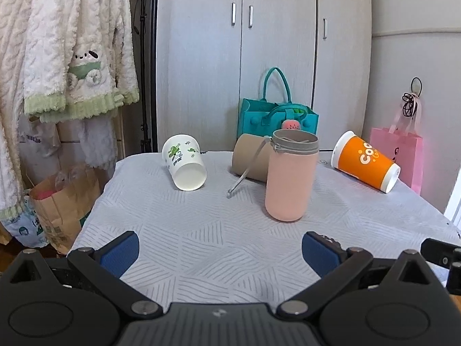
the pink bag at (x=403, y=147) range from camera - 32.3 inches.
est. length of the pink cup at (x=293, y=159) - 4.7 inches.
the pink cup at (x=293, y=159) aperture needed - 2.3 inches.
